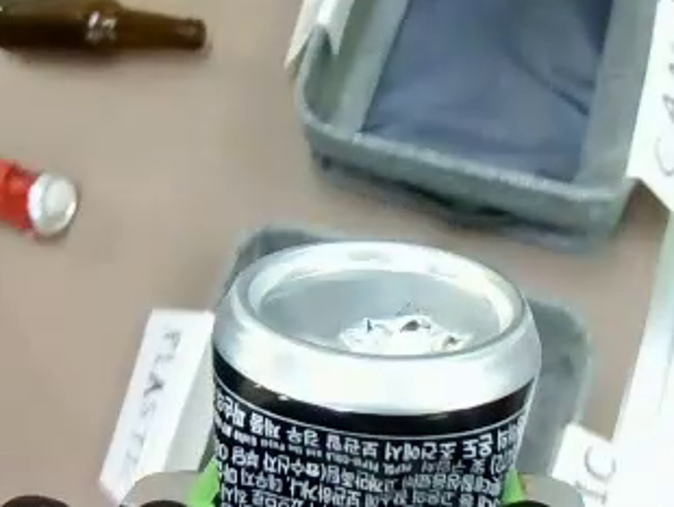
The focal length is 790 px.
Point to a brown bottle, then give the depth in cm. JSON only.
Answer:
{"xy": [94, 25], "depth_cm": 60.2}

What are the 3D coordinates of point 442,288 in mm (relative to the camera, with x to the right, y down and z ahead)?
(16, 5, 121)

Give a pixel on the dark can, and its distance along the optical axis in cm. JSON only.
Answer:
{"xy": [368, 468], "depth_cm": 9.9}

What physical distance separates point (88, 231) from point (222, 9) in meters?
0.218

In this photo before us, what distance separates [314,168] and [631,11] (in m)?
0.275

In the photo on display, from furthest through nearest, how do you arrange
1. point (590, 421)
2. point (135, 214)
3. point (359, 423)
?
point (135, 214), point (590, 421), point (359, 423)

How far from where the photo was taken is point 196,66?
62.6 centimetres

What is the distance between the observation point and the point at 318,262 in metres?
0.122

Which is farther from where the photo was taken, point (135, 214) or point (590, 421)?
point (135, 214)

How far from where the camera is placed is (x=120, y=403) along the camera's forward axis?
1.803ft

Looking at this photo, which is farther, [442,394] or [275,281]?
[275,281]

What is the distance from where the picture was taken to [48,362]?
0.566 m

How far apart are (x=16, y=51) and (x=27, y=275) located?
0.651ft

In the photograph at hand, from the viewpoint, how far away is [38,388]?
1.839 feet

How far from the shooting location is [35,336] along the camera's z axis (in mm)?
574

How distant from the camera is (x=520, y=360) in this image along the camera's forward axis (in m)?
0.103

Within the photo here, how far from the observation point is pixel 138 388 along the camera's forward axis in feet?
1.629

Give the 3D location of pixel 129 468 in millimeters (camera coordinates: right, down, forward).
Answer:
(-126, 132, 459)

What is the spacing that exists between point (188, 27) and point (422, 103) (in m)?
0.195
